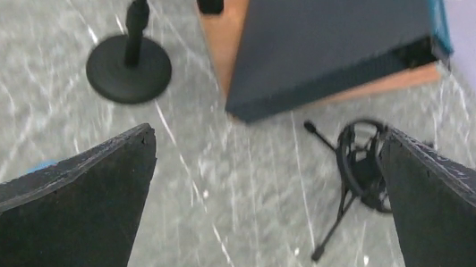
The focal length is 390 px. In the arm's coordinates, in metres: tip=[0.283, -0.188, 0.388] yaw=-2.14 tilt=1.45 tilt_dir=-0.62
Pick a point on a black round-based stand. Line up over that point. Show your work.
Black round-based stand: at (131, 85)
Going straight down, the gripper lands at: (154, 259)
Error right in the image ≈ -0.069 m
Error up in the image ≈ 0.206 m
Image right, in the arm's axes = (cos(yaw), sin(yaw)) = (cos(-2.14), sin(-2.14)) = (-0.539, -0.842)
Image up, in the arm's axes = (-sin(yaw), cos(yaw)) = (0.842, -0.539)
Move = error right × image right + error up × image up = -0.069 × (-0.539, -0.842) + 0.206 × (0.842, -0.539) = (0.211, -0.053) m
Target = tip + move = (0.283, -0.188) + (0.211, -0.053) = (0.494, -0.241) m
Distance to move = √(0.211² + (-0.053)²) = 0.218 m
Already lined up (within 0.02 m)? 0.218 ≥ 0.02, so no
